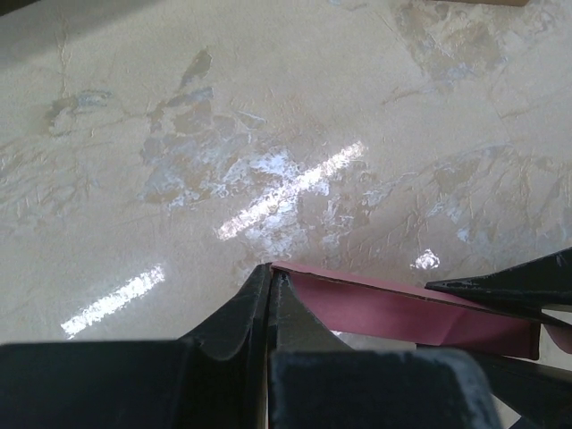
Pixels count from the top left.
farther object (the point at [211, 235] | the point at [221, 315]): the point at [211, 235]
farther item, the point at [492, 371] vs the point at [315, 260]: the point at [315, 260]
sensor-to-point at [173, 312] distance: 22 cm
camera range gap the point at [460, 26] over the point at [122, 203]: 5 cm
